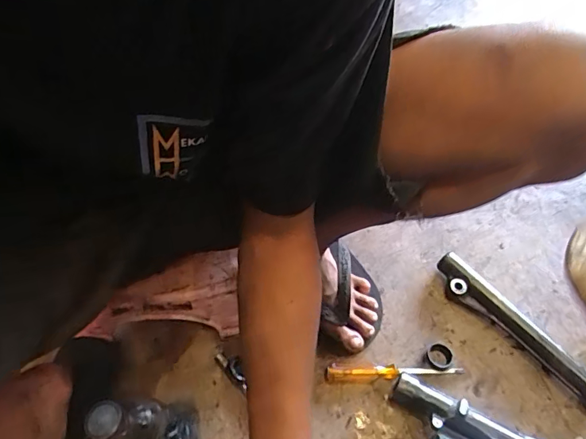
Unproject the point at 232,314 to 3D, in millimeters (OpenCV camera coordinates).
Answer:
(-81, 127, 615)

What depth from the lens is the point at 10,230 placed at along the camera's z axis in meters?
0.319

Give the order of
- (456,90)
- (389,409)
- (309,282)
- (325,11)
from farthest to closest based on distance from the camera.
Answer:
(389,409), (309,282), (456,90), (325,11)

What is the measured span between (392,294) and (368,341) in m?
0.097

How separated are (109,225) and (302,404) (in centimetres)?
20.5

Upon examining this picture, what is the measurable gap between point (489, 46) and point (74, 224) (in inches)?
13.16

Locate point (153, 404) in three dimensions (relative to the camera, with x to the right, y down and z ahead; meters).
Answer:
(-0.136, 0.181, 0.455)

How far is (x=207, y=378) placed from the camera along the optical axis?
63.3 cm

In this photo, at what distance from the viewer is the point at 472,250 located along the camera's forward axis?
2.488ft

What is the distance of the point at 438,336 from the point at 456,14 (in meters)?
0.873

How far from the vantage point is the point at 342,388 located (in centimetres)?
63.7

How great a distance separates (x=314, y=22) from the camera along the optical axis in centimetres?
26.3

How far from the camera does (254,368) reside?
38.7cm

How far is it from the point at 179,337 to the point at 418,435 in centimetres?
35.4

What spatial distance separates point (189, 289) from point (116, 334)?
0.546ft

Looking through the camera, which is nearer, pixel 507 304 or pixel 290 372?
pixel 290 372

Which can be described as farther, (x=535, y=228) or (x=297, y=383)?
(x=535, y=228)

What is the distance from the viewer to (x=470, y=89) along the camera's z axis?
0.334 m

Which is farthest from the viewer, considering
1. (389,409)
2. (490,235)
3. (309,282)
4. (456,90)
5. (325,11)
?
(490,235)

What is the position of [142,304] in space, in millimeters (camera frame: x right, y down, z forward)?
(-183, 104, 567)

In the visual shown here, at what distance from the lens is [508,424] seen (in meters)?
0.612

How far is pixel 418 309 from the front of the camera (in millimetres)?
695

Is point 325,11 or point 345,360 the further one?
point 345,360
